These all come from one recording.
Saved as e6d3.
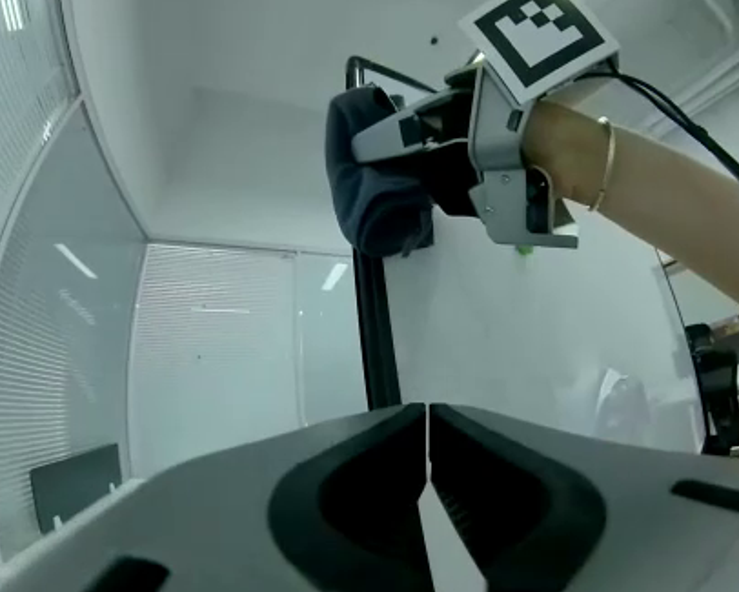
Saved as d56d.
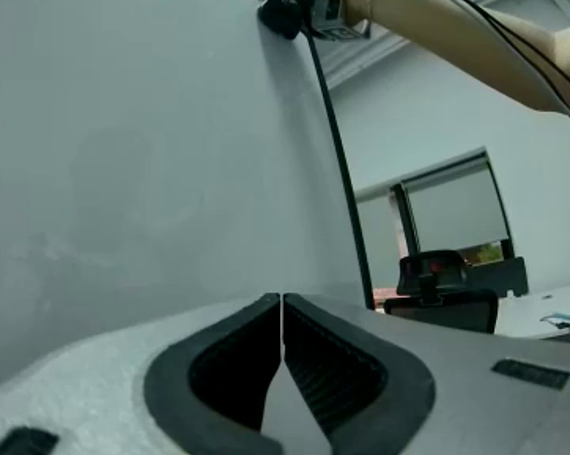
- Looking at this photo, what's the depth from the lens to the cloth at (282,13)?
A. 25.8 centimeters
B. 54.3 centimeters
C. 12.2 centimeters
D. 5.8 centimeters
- A
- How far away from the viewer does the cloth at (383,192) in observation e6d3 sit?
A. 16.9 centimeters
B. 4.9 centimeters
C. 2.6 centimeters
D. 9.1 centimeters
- A
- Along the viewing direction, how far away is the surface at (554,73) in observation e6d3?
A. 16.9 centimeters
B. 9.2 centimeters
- B
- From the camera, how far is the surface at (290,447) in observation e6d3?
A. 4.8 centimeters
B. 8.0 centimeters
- B
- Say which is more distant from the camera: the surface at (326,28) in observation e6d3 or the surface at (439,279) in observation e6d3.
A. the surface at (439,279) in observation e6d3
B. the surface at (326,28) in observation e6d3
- B
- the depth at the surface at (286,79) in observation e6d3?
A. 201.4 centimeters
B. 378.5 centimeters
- A
